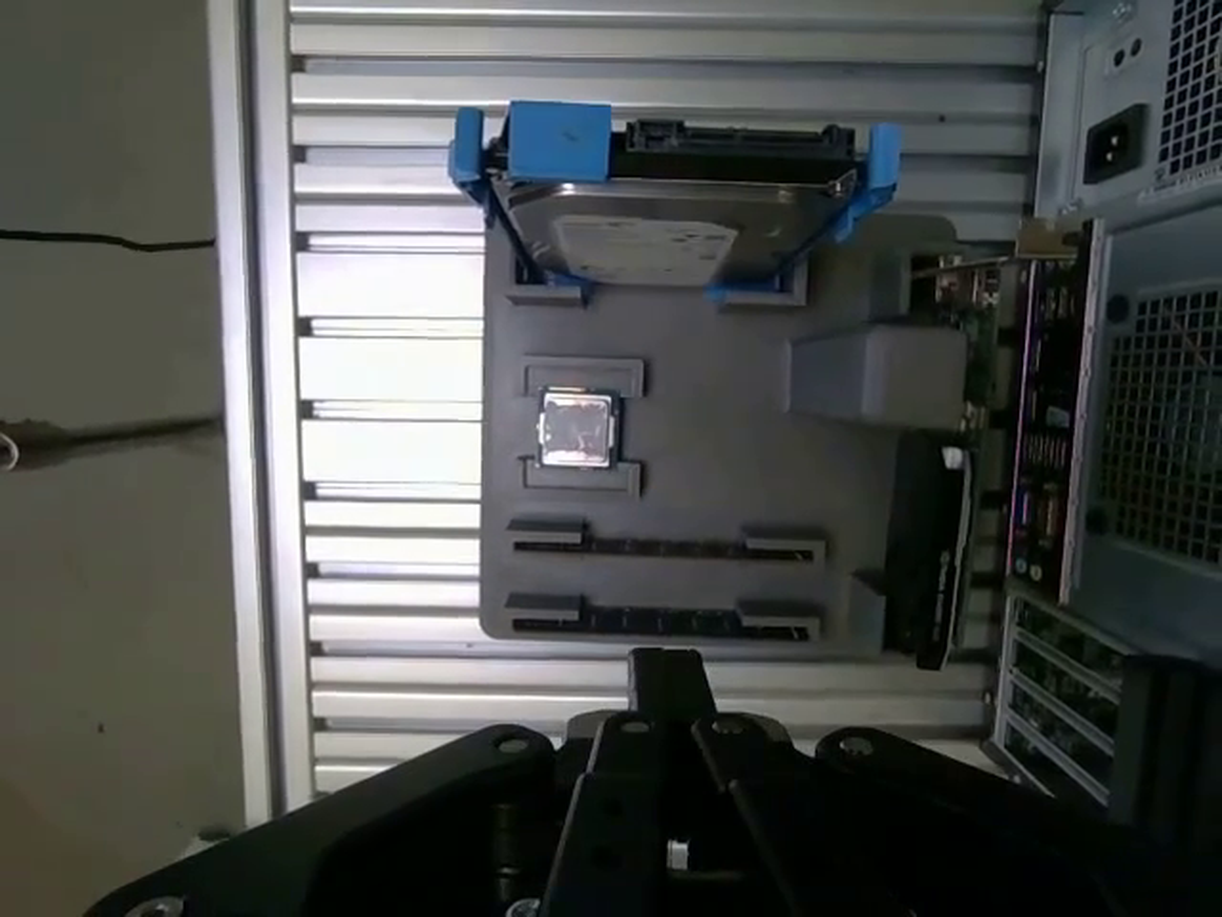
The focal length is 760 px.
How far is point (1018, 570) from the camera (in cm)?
34.5
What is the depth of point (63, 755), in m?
1.215
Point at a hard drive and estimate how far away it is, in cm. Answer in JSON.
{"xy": [661, 220], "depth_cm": 22.8}
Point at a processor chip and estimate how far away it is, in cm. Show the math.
Pixel: (575, 428)
Edge pixels: (537, 427), (615, 427)
Apparent size = 615 − 537 = 78 px
Actual size ≈ 3.5 cm
Distance from the camera = focal length × actual size ÷ apparent size = 760 × 3.5 ÷ 78 = 34.1 cm
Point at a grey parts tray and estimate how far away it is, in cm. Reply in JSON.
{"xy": [726, 480], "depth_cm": 35.5}
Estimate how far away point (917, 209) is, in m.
0.348
